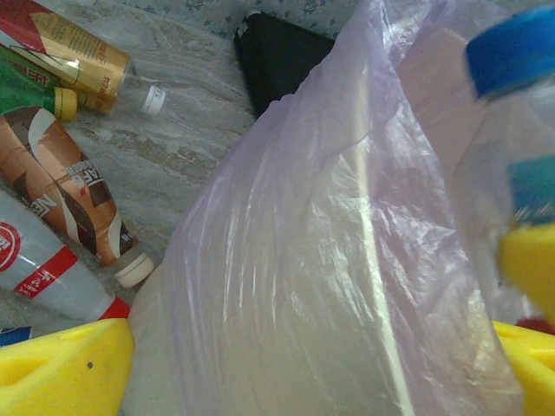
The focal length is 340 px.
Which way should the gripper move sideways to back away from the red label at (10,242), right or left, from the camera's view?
right
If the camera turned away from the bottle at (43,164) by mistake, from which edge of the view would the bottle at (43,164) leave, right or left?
left
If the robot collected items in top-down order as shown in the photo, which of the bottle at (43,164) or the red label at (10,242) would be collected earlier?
the bottle
